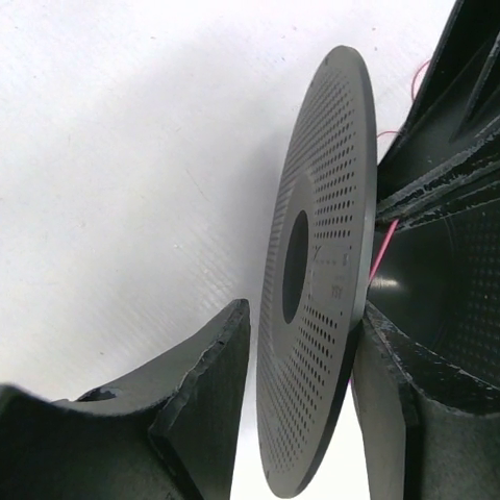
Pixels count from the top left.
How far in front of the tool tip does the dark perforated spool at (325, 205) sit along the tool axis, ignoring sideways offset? Still 3.1 centimetres.
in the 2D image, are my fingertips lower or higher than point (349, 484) The fingertips are higher in the 2D image.
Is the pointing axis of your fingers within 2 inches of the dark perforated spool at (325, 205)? yes
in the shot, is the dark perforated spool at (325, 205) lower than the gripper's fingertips No.
